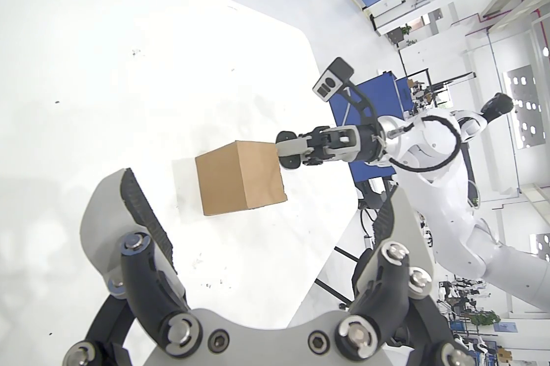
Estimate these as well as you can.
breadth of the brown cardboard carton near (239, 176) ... 10.8cm
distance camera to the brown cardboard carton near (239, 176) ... 26.9cm
